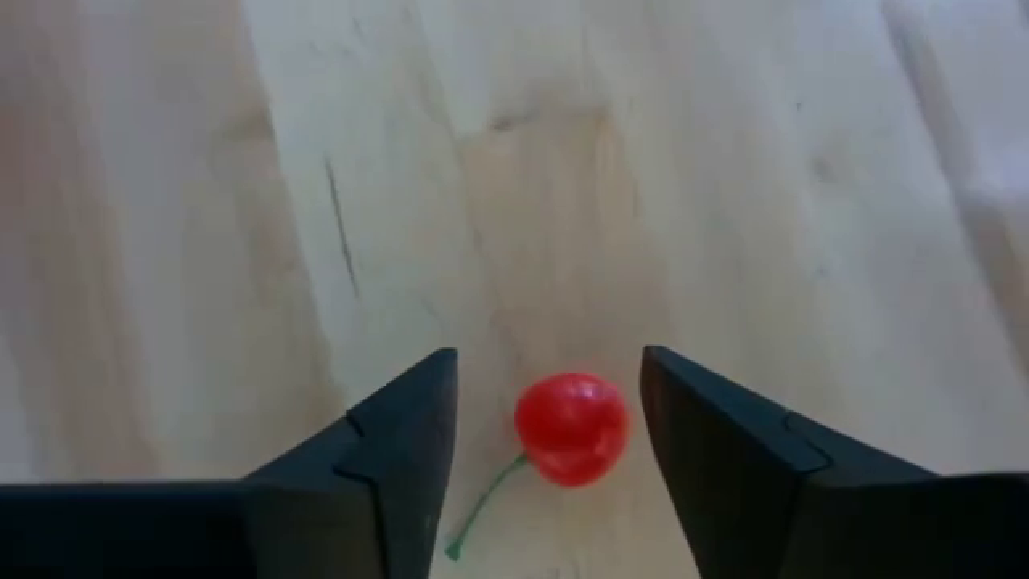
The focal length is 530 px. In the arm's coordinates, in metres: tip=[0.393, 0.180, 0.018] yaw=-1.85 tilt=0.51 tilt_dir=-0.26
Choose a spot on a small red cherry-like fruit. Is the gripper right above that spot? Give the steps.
Small red cherry-like fruit: at (569, 415)
Going straight down, the gripper lands at: (558, 374)
Error right in the image ≈ 0.003 m
Error up in the image ≈ -0.010 m
Image right, in the arm's axes = (cos(yaw), sin(yaw)) = (cos(-1.85), sin(-1.85)) = (-0.276, -0.961)
Image up, in the arm's axes = (-sin(yaw), cos(yaw)) = (0.961, -0.276)
Move = error right × image right + error up × image up = 0.003 × (-0.276, -0.961) + (-0.010) × (0.961, -0.276) = (-0.010, 0.000) m
Target = tip + move = (0.393, 0.180) + (-0.010, 0.000) = (0.383, 0.180) m
Length of the move = √((-0.010)² + 0.000²) = 0.010 m
Lined up (within 0.02 m)? 0.010 < 0.02, so yes
